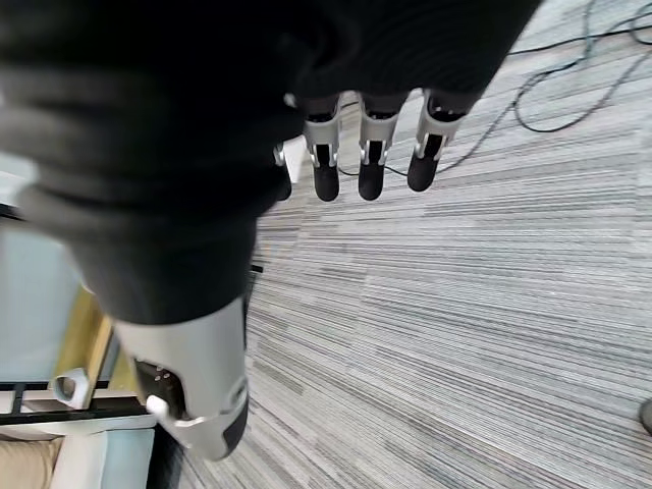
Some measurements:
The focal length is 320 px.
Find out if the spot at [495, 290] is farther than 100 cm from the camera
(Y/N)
N

